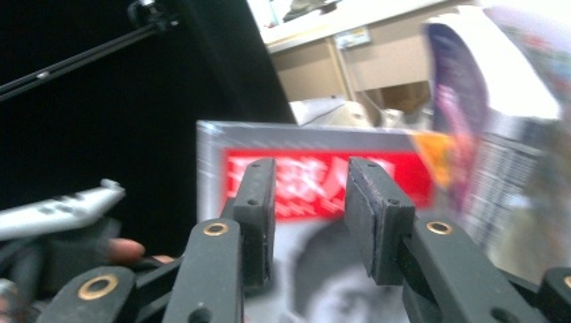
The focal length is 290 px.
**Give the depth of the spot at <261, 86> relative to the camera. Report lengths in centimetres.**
Approximately 153.2 cm.

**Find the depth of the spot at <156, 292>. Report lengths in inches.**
It's 2.5 in away.

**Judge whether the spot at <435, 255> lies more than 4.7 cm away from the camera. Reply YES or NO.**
YES.

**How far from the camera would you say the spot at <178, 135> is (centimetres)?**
Roughly 143.9 cm.

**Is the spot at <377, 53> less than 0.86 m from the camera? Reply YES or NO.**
NO.

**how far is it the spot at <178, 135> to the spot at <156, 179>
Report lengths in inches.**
Looks like 9.4 in.

